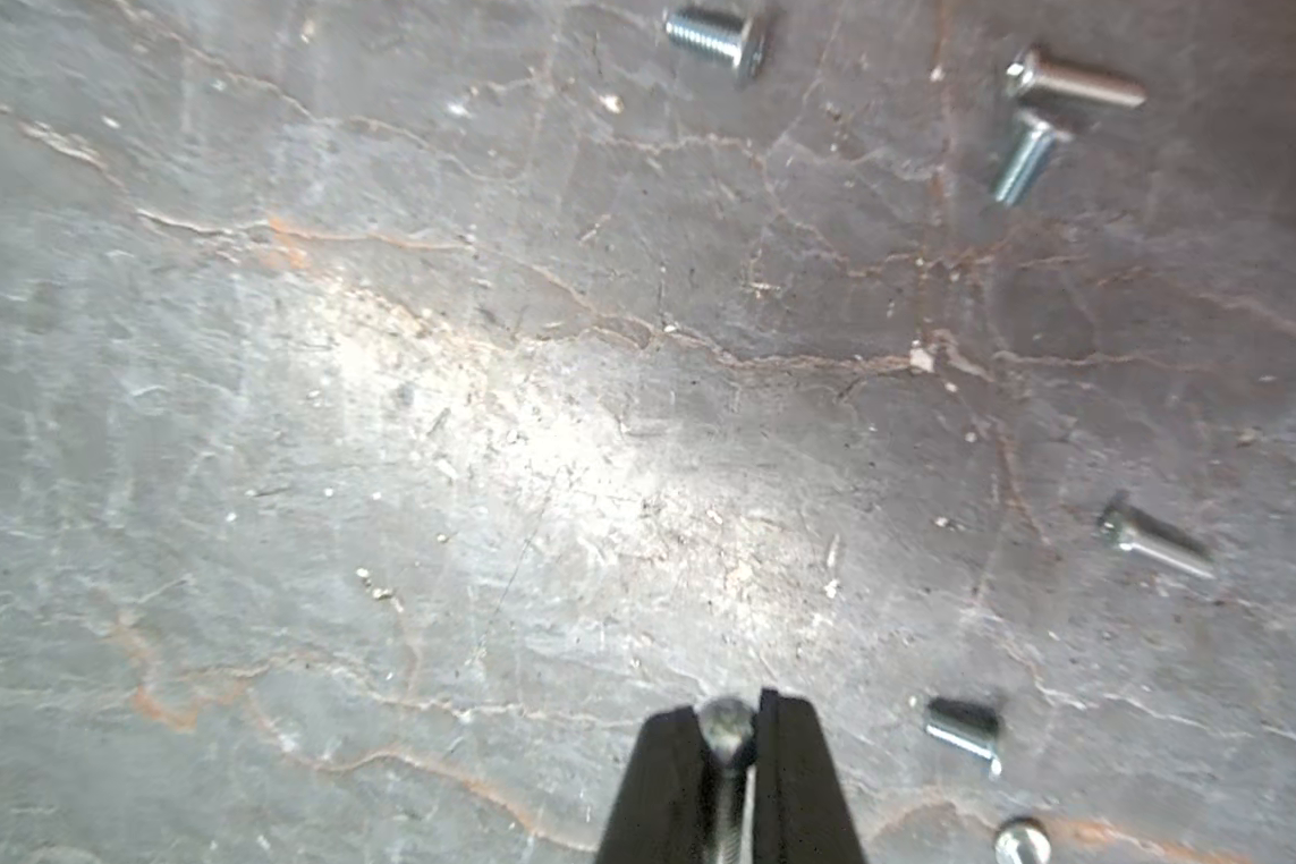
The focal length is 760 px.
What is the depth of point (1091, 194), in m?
0.138
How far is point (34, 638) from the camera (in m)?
0.161
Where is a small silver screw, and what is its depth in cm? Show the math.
Location: (730, 40)
Edge pixels: (669, 38), (762, 51)
Size in the image = sqrt((762 - 669)^2 + (51 - 38)^2) = 94 px
Actual size: about 1.6 cm
Distance = focal length * actual size / size in the image = 760 * 1.6 / 94 = 12.9 cm
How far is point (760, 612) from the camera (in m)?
0.156
